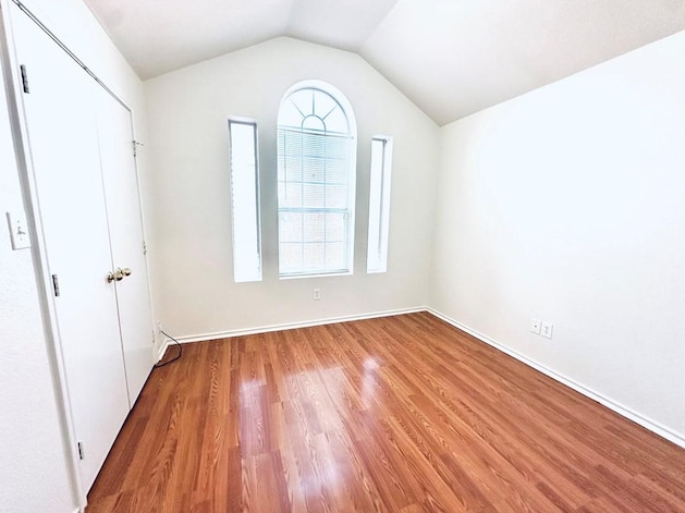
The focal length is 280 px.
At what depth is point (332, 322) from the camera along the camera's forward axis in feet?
10.6

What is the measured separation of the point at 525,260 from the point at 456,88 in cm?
171

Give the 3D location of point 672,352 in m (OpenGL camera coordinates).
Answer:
(1.89, -0.55, -1.63)

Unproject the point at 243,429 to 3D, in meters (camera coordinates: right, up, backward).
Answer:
(-0.58, -1.01, -1.65)

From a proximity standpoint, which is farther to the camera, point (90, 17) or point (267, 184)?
point (267, 184)

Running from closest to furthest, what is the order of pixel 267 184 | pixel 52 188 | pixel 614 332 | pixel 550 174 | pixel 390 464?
pixel 52 188 < pixel 390 464 < pixel 614 332 < pixel 550 174 < pixel 267 184

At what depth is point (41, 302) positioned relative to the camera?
100cm

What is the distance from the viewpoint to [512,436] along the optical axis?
5.34 ft

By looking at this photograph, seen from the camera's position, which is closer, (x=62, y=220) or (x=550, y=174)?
(x=62, y=220)

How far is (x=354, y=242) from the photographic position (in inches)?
126

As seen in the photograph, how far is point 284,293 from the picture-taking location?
9.83ft

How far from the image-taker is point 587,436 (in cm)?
164

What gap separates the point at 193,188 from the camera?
2546 millimetres

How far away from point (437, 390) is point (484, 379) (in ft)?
1.42

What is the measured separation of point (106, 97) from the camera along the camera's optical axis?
1.60 metres

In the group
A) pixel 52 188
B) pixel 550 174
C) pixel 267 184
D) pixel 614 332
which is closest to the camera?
pixel 52 188

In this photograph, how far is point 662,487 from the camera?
4.38 ft

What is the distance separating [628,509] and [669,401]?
31.7 inches

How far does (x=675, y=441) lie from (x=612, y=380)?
372mm

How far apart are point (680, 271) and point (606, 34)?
1.45 metres

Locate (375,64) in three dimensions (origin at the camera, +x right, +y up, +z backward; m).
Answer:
(0.34, 1.99, -2.97)

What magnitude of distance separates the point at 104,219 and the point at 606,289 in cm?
309

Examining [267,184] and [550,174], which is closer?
[550,174]
